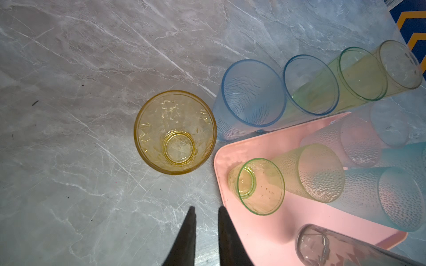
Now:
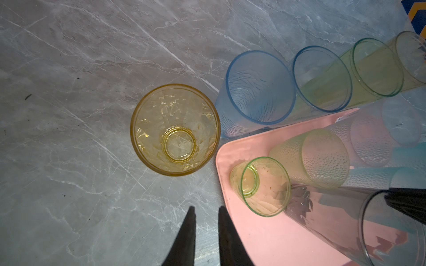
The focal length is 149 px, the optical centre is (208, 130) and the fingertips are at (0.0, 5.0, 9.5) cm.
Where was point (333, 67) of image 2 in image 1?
[322, 73]
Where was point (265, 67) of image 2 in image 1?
[259, 74]
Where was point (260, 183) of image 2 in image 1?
[257, 185]
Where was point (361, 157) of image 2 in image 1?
[352, 158]
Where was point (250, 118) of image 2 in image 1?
[245, 122]
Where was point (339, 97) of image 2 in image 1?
[328, 101]
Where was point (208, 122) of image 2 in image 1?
[206, 126]
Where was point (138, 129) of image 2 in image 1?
[141, 132]
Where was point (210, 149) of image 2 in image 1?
[207, 150]
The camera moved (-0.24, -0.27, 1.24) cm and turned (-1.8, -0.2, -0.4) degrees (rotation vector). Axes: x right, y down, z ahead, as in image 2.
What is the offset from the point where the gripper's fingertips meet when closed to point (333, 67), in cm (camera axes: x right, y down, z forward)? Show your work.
Same point in image 1: (322, 73)
Lens distortion: small
Corrected for the turn = (322, 73) rotated by (1.8, 0.2, 0.4) degrees = (325, 68)
Shift in x = 325 - 333 = -8 px, too small to triangulate
Depth ≈ 19.8 cm
Right of the camera ≈ 16.6 cm
Down from the camera ≈ -7.9 cm
From the fingertips = (right, down, depth) - fingertips = (16.6, -7.9, 19.8) - (0.0, 5.0, 9.5) = (16.6, -12.9, 10.3) cm
Is that point where the fingertips would close? no
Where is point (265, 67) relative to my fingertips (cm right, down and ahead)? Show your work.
Same point in image 1: (259, 74)
Lens distortion: small
Corrected for the turn = (259, 74) rotated by (1.8, 0.2, 0.4) degrees = (261, 69)
Shift in x = 261 - 265 = -4 px, too small to triangulate
Depth ≈ 18.6 cm
Right of the camera ≈ 7.2 cm
Down from the camera ≈ -7.4 cm
From the fingertips = (right, down, depth) - fingertips = (7.2, -7.4, 18.6) - (0.0, 5.0, 9.5) = (7.2, -12.4, 9.1) cm
Is that point where the fingertips would close? no
